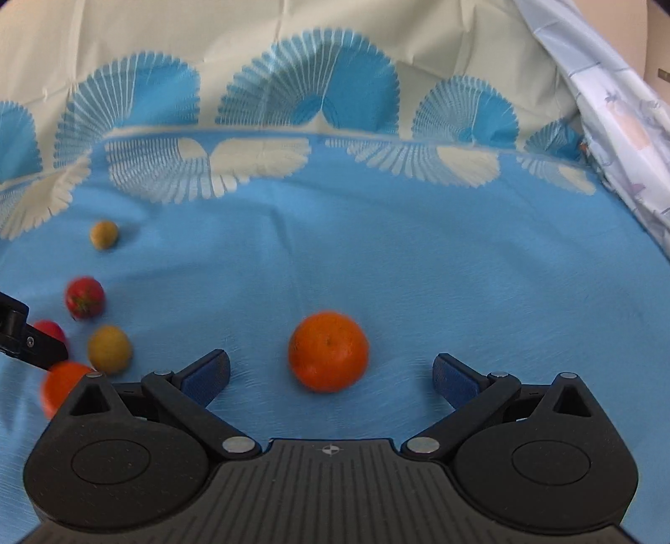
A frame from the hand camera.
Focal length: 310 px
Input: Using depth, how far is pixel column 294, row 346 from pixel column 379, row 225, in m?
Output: Approximately 0.142 m
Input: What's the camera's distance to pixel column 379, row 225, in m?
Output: Approximately 0.248 m
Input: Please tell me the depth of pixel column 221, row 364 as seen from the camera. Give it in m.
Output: Approximately 0.130 m
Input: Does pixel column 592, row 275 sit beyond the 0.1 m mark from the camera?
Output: Yes
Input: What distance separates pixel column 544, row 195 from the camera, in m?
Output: Approximately 0.355 m
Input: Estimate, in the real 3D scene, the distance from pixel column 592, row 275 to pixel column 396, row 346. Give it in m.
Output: Approximately 0.234 m
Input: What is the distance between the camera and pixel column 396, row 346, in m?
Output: Approximately 0.161 m
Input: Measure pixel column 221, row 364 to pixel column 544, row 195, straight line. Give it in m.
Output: Approximately 0.442 m
